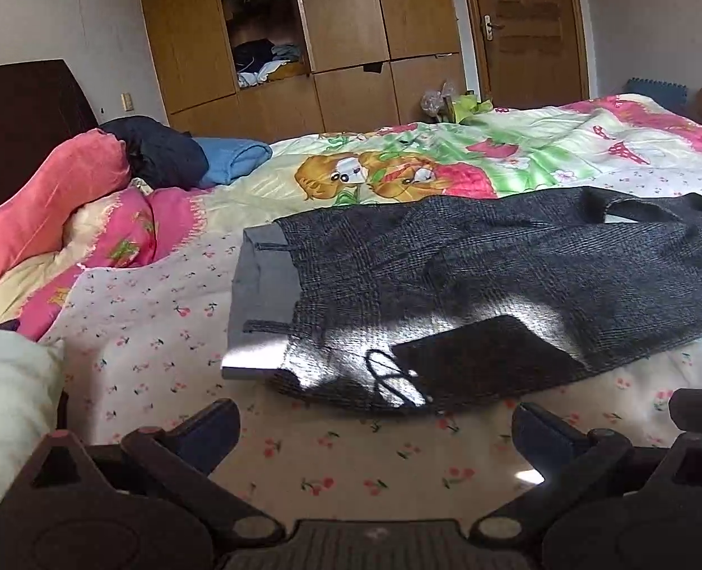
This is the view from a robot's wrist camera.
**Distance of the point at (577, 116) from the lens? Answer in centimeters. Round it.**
Roughly 95 centimeters.

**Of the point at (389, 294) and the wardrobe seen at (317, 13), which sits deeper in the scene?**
Looks like the wardrobe seen at (317, 13).

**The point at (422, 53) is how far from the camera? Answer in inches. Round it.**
Somewhere near 78 inches.

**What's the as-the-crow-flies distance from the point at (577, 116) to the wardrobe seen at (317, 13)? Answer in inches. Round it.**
Approximately 59 inches.

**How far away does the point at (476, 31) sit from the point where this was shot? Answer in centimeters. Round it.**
Close to 237 centimeters.

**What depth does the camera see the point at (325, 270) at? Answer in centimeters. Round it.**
40 centimeters from the camera.

